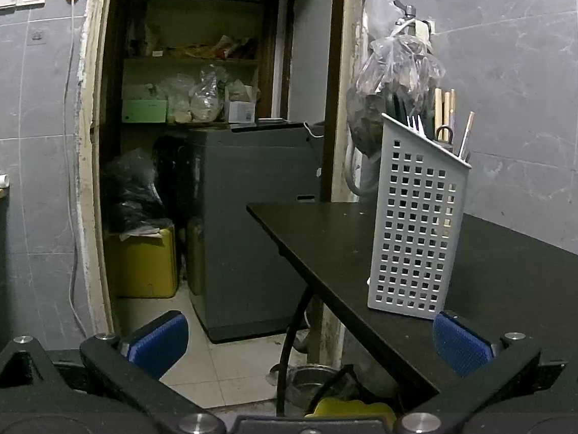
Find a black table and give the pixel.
(535, 273)
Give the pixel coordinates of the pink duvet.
The camera can't see the pink duvet from here.
